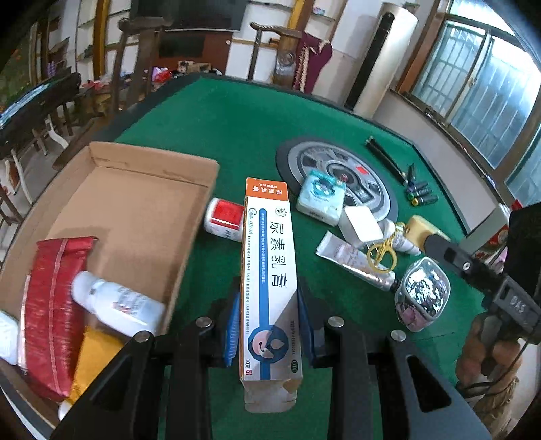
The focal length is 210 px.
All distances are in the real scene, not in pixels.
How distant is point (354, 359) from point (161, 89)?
2.087 feet

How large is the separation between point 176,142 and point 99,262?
21.5cm

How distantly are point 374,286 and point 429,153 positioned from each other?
1.567 m

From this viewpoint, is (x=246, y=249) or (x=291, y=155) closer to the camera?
(x=246, y=249)

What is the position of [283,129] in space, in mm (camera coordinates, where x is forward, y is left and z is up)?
(377, -27, 193)

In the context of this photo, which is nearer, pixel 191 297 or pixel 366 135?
pixel 191 297

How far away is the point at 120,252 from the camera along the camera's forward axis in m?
0.160

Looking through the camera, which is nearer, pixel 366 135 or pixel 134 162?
pixel 134 162

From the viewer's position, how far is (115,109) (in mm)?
456

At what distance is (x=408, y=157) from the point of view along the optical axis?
0.518 meters

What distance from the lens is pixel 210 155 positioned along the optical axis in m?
0.278

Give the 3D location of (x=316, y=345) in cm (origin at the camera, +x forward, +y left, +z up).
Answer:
(6.8, -1.8, -4.4)

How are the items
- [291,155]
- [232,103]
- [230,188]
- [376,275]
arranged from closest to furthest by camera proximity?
[376,275] → [230,188] → [291,155] → [232,103]

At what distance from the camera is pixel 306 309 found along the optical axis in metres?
0.087

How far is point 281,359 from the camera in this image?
0.085m

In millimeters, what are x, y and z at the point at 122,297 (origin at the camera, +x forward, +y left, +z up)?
(111, 101, -48)

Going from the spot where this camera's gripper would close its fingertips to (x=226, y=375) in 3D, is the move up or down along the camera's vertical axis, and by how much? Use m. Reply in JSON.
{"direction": "down", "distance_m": 0.080}

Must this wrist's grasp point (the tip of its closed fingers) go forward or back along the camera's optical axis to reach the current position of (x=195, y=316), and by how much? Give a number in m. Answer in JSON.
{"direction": "forward", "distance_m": 0.022}

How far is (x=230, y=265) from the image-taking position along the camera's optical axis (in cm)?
18.8

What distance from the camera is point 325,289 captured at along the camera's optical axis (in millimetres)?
197

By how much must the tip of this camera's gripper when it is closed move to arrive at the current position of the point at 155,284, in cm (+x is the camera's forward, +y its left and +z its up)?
(2.5, 9.8, -1.4)

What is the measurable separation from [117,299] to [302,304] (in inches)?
4.78

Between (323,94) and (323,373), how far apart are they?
8.181ft

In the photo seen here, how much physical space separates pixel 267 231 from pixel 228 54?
2.294m

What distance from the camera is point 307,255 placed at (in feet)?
0.709

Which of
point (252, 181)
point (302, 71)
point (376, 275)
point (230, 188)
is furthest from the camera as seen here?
point (302, 71)

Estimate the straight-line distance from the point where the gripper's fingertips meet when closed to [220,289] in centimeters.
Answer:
6.2
